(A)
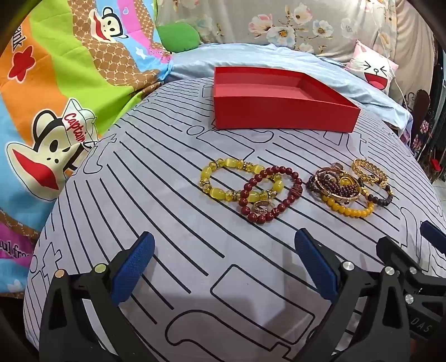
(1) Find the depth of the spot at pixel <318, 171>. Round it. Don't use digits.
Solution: Sixteen centimetres.
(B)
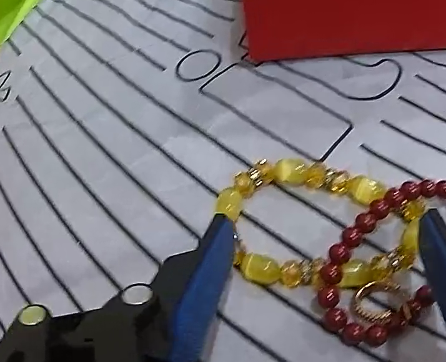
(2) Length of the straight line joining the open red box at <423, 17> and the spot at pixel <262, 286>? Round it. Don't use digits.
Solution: Fifteen centimetres.
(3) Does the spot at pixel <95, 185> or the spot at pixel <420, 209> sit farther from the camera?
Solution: The spot at pixel <95, 185>.
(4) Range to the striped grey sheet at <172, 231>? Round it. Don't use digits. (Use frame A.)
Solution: Thirteen centimetres.
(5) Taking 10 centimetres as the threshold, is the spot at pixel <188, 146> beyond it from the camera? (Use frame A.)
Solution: Yes.
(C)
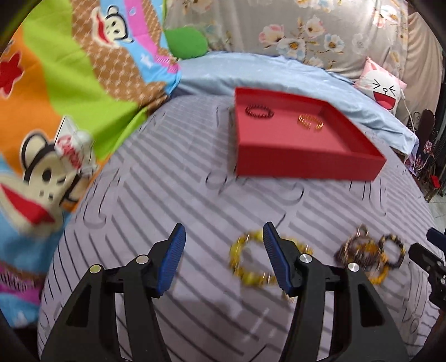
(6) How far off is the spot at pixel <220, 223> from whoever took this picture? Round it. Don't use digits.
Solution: Seventeen centimetres.
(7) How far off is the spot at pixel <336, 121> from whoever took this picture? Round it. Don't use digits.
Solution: Thirty-one centimetres.
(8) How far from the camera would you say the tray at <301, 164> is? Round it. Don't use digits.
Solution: Nineteen centimetres.
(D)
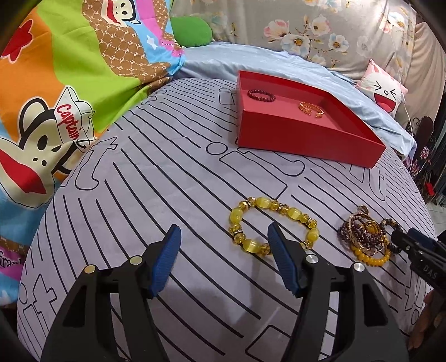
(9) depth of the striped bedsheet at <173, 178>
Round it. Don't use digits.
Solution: Sixteen centimetres.
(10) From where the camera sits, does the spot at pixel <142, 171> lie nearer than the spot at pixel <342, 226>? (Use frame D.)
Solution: No.
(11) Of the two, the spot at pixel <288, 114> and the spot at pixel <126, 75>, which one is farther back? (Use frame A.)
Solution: The spot at pixel <126, 75>.
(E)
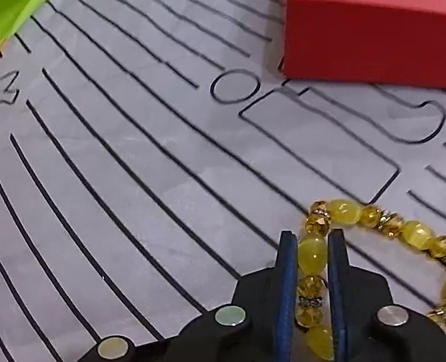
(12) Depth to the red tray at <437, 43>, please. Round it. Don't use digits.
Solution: Sixteen centimetres.
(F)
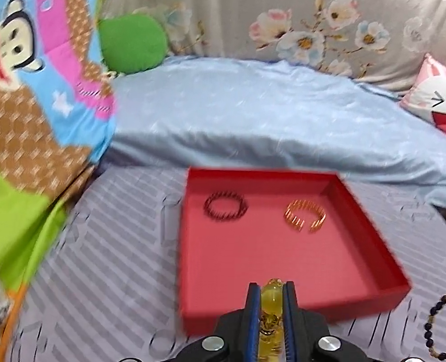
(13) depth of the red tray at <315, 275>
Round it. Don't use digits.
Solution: Thirty centimetres.
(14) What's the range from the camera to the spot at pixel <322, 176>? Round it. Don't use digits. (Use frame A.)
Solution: Sixteen centimetres.
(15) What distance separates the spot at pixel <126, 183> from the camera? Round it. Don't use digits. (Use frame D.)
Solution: Fifteen centimetres.
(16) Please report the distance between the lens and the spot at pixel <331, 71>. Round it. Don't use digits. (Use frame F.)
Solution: One hundred twenty-two centimetres.
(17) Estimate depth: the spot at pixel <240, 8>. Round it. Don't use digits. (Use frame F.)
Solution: One hundred five centimetres.
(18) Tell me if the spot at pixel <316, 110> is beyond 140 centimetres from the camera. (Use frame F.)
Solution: No.
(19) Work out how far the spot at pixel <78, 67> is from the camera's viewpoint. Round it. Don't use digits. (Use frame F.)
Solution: Fifty-nine centimetres.
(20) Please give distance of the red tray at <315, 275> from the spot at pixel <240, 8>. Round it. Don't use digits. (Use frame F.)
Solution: One hundred fourteen centimetres.
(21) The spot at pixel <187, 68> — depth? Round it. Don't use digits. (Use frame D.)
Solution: Forty-six centimetres.
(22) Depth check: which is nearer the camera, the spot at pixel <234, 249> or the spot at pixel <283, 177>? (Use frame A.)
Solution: The spot at pixel <234, 249>.
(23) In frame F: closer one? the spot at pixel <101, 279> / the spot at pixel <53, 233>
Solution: The spot at pixel <101, 279>.
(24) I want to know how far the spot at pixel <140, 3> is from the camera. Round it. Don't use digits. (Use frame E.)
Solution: Twenty-five centimetres.
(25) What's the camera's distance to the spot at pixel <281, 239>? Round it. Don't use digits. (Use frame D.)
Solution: Nine centimetres.
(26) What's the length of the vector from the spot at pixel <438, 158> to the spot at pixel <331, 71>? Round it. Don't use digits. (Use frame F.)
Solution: Seventy-seven centimetres.
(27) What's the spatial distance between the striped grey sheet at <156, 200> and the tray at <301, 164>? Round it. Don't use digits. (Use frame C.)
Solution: Eighteen centimetres.
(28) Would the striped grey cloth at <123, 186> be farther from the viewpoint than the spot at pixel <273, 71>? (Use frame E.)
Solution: No.
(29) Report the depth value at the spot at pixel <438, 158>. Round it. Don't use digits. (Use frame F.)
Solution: Sixty-one centimetres.
